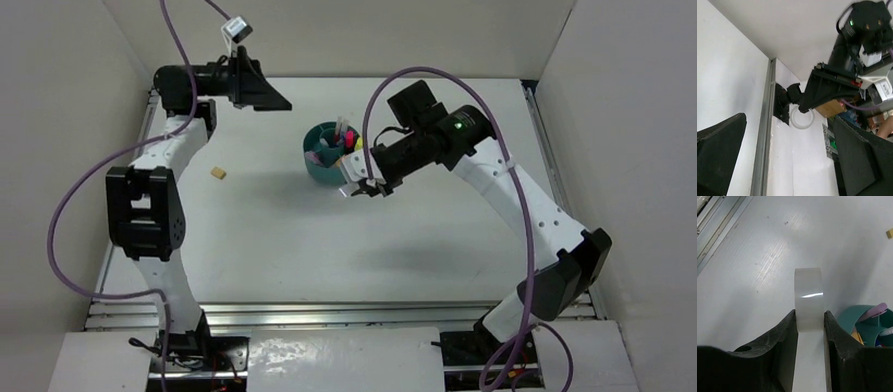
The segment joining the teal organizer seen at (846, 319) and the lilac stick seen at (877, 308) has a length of 8.1 cm.
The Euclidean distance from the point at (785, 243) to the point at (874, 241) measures 25.0 cm.
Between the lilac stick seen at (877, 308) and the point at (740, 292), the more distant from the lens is the point at (740, 292).
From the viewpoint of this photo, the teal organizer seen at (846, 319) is 40.3 cm away.
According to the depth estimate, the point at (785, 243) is 42.1 cm from the camera.
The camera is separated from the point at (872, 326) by 38.9 cm.
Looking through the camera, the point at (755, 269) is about 40.4 cm away.
